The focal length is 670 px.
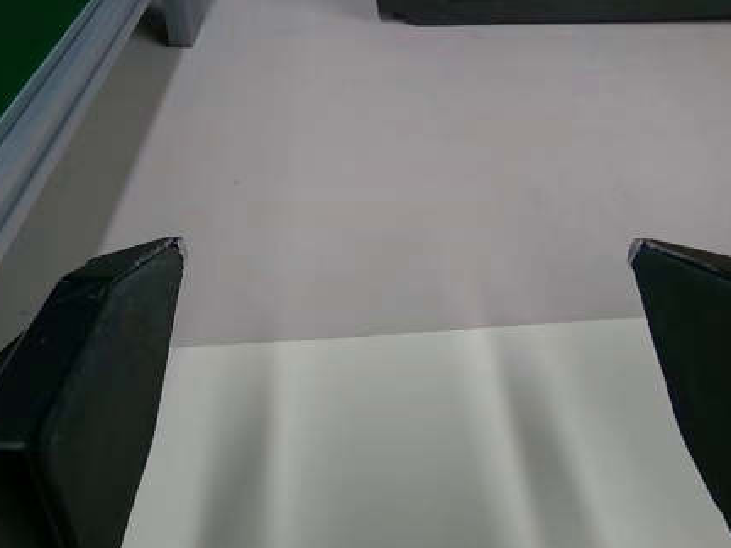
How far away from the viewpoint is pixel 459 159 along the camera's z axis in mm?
299

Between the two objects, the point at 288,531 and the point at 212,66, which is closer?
the point at 288,531

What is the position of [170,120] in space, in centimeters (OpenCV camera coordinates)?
(-9.4, -7.4, 31.6)

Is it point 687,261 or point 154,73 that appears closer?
point 687,261

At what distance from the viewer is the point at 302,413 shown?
199 mm

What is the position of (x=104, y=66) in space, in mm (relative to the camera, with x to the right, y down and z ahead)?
(-98, -77, 242)

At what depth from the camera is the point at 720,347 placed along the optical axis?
0.272ft

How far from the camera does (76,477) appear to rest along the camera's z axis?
0.215 ft

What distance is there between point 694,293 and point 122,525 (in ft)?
0.254

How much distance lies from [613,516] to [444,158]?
0.558 feet

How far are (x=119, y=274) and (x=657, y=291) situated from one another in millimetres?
75

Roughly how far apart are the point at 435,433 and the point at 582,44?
27.8cm

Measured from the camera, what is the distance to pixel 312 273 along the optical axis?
0.805ft

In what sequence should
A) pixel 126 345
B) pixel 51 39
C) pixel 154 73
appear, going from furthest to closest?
pixel 154 73 > pixel 51 39 > pixel 126 345

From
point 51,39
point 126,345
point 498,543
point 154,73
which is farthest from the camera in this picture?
point 154,73

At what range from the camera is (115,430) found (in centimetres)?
7.5

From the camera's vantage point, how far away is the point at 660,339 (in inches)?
3.88

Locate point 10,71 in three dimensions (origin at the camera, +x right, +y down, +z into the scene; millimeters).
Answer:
(-113, -64, 205)

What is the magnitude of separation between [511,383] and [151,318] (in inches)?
5.65

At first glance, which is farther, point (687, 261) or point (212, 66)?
point (212, 66)

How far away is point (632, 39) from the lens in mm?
385

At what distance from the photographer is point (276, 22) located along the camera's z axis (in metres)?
0.395

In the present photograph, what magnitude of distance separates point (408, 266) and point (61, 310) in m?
0.183
